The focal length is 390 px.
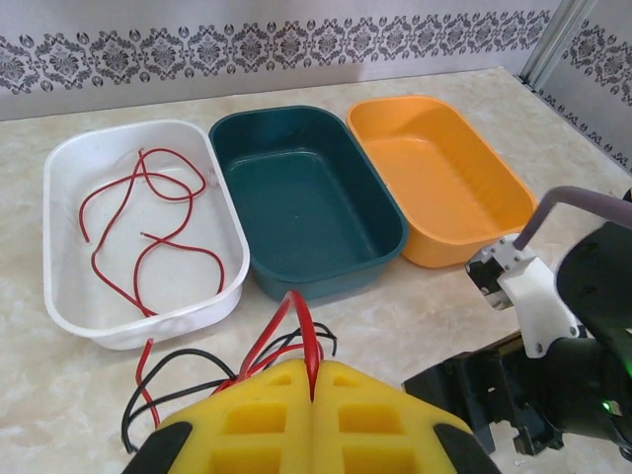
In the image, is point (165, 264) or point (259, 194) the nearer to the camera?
point (165, 264)

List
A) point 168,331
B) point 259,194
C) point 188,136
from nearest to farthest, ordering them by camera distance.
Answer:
1. point 168,331
2. point 188,136
3. point 259,194

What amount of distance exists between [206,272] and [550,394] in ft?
0.998

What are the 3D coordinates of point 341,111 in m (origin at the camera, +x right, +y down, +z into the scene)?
(0.049, -0.201, 0.603)

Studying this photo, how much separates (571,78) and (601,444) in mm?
663

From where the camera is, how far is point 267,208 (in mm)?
458

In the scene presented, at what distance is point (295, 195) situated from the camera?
0.477 m

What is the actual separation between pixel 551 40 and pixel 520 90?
11.8 cm

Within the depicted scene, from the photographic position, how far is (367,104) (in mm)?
508

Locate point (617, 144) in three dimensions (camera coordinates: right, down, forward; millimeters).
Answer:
(541, -168, 674)

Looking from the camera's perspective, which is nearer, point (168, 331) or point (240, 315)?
point (168, 331)

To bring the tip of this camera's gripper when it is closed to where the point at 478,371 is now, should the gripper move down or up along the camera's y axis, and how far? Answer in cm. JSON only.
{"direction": "down", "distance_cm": 4.7}

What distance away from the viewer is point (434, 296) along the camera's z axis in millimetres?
415

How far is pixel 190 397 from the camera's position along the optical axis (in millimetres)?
327

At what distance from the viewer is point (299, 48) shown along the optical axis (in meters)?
0.578

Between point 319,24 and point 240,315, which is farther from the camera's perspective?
point 319,24

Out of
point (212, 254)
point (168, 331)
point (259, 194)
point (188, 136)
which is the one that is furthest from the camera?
point (259, 194)

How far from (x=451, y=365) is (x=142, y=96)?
52.7 cm

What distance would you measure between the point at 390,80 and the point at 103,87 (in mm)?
453

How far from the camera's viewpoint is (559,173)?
57.1 centimetres

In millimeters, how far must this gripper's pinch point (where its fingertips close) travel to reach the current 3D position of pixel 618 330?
135

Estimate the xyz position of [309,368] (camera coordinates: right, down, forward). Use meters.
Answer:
(0.000, 0.028, 0.086)

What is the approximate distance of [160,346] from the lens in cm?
34.9

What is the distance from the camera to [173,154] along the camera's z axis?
461 millimetres

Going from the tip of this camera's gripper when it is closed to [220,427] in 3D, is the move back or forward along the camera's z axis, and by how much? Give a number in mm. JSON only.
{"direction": "back", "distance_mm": 29}

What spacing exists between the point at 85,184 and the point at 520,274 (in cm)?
43.6

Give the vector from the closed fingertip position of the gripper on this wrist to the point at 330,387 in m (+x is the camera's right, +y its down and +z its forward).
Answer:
(0.003, -0.005, -0.017)
